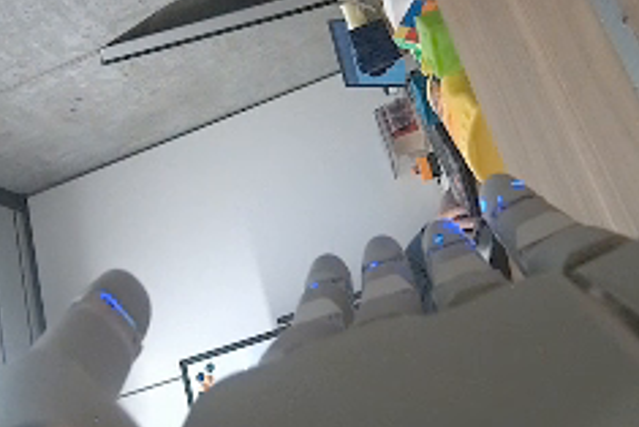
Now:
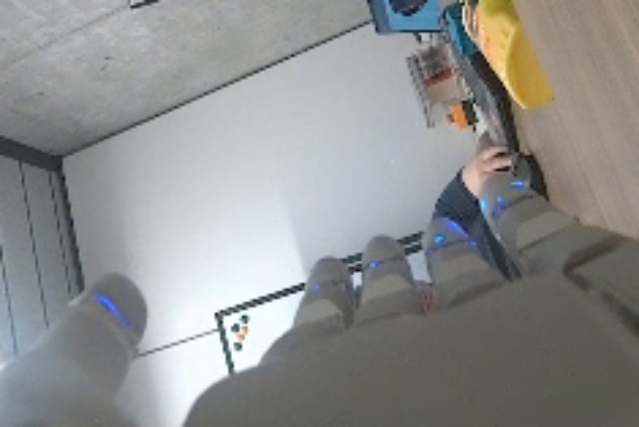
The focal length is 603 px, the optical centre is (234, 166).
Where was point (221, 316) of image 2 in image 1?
[185, 365]
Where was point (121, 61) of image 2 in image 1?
[91, 103]
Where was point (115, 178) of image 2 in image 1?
[82, 218]
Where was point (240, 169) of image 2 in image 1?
[209, 214]
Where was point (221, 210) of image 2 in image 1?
[189, 255]
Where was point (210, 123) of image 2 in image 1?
[180, 167]
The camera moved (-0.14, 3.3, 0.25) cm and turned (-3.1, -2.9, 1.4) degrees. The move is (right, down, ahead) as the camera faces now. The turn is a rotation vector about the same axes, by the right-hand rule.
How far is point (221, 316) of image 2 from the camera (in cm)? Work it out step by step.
Same point in image 1: (185, 365)
Lens distortion: small, but non-square pixels can throw off triangulation
Depth by eye ≈ 206.1 cm
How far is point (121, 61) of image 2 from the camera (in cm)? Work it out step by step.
Same point in image 1: (91, 103)
Lens distortion: small, but non-square pixels can throw off triangulation
Depth by eye ≈ 212.6 cm
